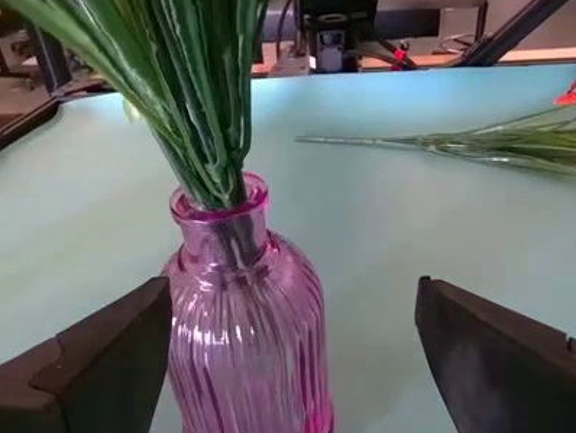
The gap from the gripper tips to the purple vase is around 4.8 centimeters.
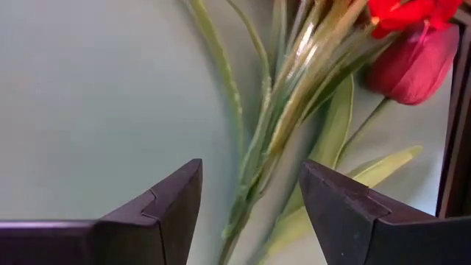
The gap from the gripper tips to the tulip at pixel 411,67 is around 10.0 centimeters.
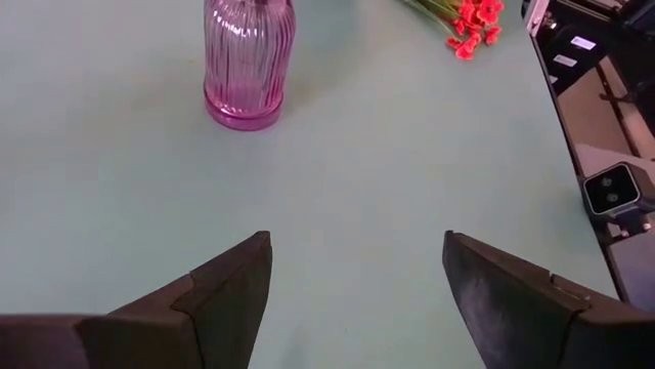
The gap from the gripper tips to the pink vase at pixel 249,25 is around 16.4 centimeters.
